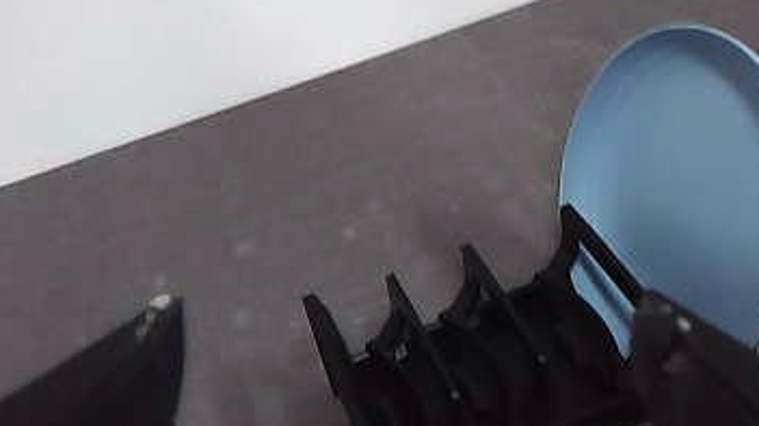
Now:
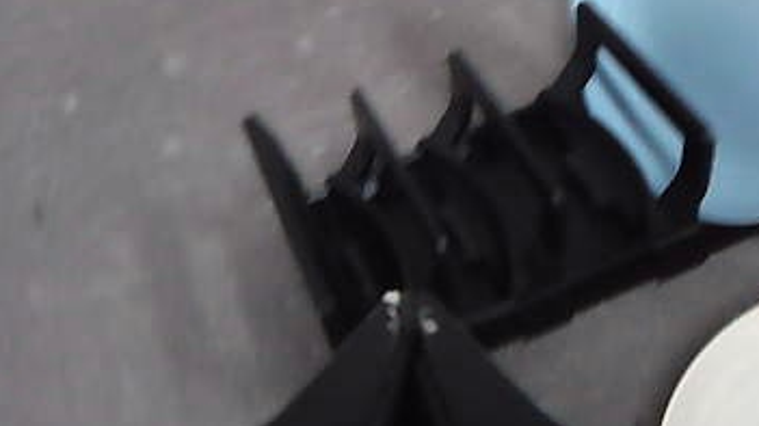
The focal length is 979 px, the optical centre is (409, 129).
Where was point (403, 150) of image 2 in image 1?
[427, 320]
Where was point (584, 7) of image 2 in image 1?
[567, 209]
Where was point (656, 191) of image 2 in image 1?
[626, 356]
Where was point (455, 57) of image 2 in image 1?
[467, 246]
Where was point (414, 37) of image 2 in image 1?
[436, 227]
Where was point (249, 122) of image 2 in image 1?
[306, 297]
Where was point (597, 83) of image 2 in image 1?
[580, 267]
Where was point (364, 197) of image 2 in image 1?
[397, 358]
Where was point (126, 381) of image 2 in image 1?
out of view
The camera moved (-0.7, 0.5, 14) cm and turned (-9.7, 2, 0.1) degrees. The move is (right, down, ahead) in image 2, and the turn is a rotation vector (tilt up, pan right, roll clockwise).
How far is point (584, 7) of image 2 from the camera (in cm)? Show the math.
In image 1: (567, 209)
Lens distortion: small
With the camera's turn undone = (567, 209) rotated by (9.7, -2, -0.1) degrees = (532, 43)
Disparity in x = 532 - 584 = -52 px
Pixels from centre = 532 - 409 = 123 px
Depth = (focal length * move right - pixels from centre * move ahead) / disparity = (979 * (-0.7) - 123 * 14) / (-52) = (-685.3 - 1722) / (-52) = -2407.3 / (-52) = 46.3 cm
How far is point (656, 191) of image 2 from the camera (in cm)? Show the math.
In image 1: (626, 356)
Lens distortion: small
With the camera's turn undone = (626, 356) rotated by (9.7, -2, -0.1) degrees = (586, 185)
Disparity in x = 586 - 656 = -70 px
Pixels from centre = 586 - 409 = 177 px
Depth = (focal length * move right - pixels from centre * move ahead) / disparity = (979 * (-0.7) - 177 * 14) / (-70) = (-685.3 - 2478) / (-70) = -3163.3 / (-70) = 45.2 cm
